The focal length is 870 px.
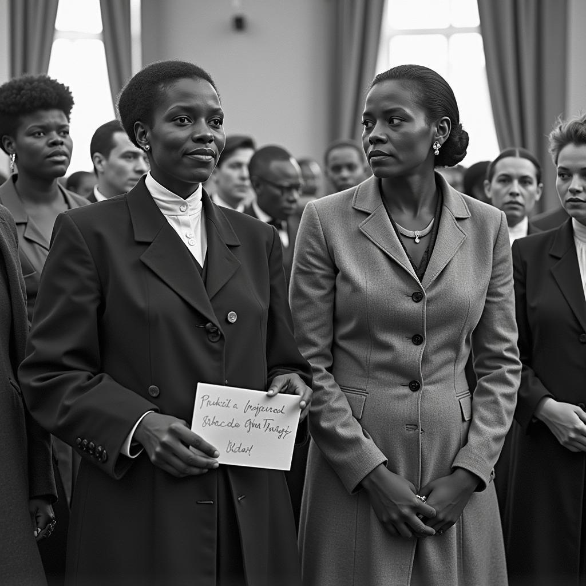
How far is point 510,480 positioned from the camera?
3.00m

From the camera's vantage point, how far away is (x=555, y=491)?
2.75m

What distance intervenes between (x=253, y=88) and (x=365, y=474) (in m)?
7.81

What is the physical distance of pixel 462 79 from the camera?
9617 mm

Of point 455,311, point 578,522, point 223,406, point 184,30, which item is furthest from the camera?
point 184,30

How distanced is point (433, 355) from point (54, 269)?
0.99 m

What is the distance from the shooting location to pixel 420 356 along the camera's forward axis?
226 centimetres

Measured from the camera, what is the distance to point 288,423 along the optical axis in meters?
2.02

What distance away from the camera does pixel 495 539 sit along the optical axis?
239cm

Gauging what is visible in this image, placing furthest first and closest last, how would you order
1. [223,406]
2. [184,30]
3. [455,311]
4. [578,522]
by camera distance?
[184,30]
[578,522]
[455,311]
[223,406]

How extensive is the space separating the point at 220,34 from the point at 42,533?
8.04m

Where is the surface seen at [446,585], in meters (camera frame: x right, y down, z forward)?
(0.40, 0.75, 2.25)

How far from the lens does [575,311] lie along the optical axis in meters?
2.73

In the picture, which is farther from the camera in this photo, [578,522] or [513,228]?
[513,228]

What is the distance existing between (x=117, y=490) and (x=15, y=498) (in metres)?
0.32

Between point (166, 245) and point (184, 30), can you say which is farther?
point (184, 30)

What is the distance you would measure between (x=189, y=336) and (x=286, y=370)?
306mm

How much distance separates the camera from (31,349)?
1936mm

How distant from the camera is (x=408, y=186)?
2396 mm

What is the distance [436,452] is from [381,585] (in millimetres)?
366

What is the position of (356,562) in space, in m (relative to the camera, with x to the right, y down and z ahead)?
(0.16, 0.70, 2.27)

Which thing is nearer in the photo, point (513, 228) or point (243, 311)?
point (243, 311)

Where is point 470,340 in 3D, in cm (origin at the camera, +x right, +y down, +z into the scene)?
(50, 13, 244)
